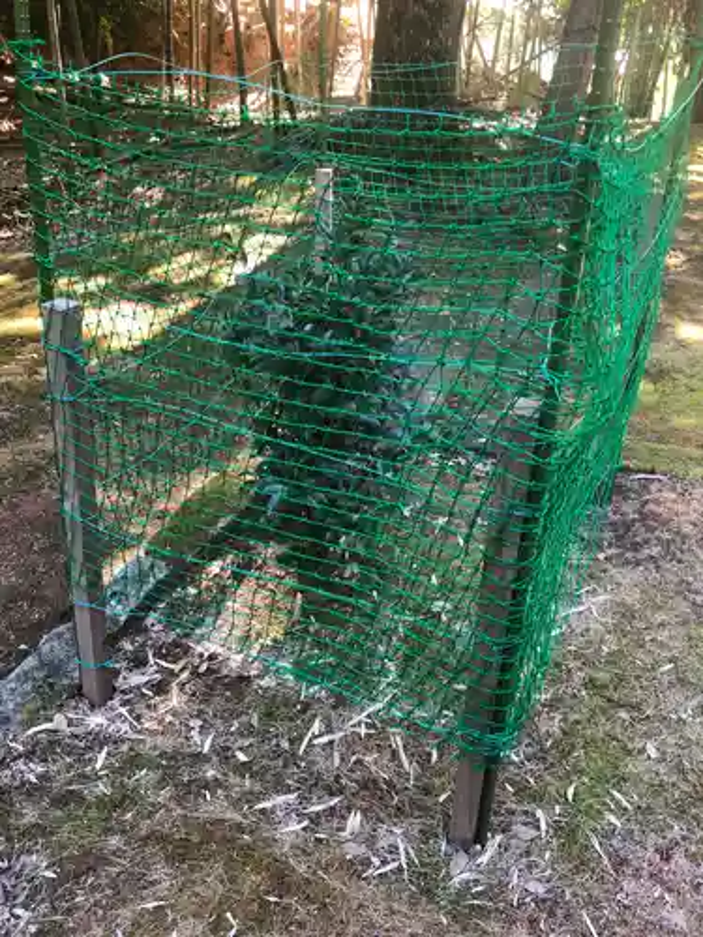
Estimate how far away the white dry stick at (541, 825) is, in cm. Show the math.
Opposite edges: (538, 808), (545, 838)
Real size ≈ 8.2 cm
Size in pixels = √((545 − 538)² + (838 − 808)²) = 31 px
Focal length ≈ 910 px
Distance = focal length × real size / size in pixels = 910 × 8.2 / 31 = 240.7 cm
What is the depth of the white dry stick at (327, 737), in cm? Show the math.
Opposite edges: (312, 743), (346, 733)
Real size ≈ 10.2 cm
Size in pixels = √((346 − 312)² + (743 − 733)²) = 35 px
Distance = focal length × real size / size in pixels = 910 × 10.2 / 35 = 265.2 cm
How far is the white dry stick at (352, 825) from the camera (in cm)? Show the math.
Opposite edges: (356, 809), (350, 837)
Real size ≈ 7.4 cm
Size in pixels = √((356 − 350)² + (837 − 809)²) = 29 px
Distance = focal length × real size / size in pixels = 910 × 7.4 / 29 = 232.2 cm
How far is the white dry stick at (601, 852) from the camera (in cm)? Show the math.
Opposite edges: (589, 832), (613, 876)
Real size ≈ 13.0 cm
Size in pixels = √((613 − 589)² + (876 − 832)²) = 50 px
Distance = focal length × real size / size in pixels = 910 × 13.0 / 50 = 236.6 cm
